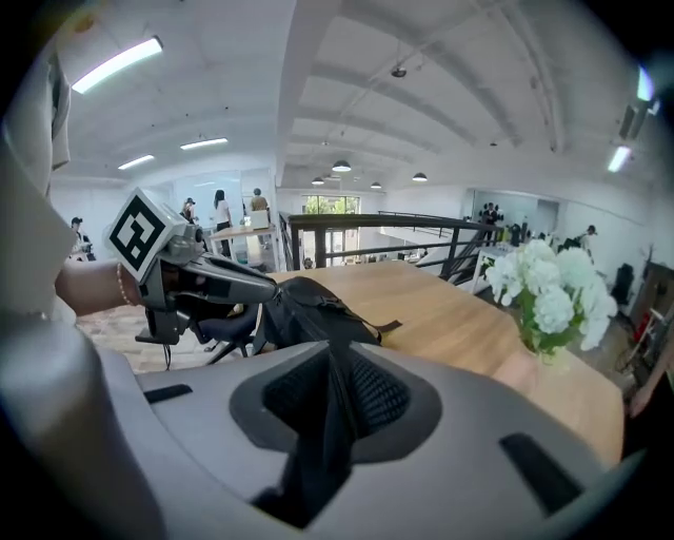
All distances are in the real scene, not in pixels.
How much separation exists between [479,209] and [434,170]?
6.986 ft

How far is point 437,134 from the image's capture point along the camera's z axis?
3400 millimetres

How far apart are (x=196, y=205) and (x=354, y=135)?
16.427ft

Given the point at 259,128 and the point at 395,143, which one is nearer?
the point at 259,128

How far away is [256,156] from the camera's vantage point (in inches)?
144.65

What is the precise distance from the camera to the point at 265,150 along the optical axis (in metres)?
3.602

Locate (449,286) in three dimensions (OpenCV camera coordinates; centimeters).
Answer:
(48.6, 9.2, 61.5)

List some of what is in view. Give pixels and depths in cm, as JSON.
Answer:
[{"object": "bag", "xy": [305, 305], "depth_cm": 26.4}]

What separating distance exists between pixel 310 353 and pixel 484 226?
2.536m

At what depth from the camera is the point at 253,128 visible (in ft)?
9.566

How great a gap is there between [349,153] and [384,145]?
3.978ft

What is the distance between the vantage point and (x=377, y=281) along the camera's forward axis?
0.676 meters

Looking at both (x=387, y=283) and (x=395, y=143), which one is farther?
(x=395, y=143)

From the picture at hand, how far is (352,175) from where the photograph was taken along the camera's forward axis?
545.9cm

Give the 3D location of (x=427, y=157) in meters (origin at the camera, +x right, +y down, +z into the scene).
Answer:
(3.247, -3.970, 4.742)

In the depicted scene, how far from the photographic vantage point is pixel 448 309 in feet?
1.513

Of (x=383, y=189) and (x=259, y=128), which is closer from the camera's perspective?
(x=259, y=128)

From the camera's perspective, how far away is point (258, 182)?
420.2cm
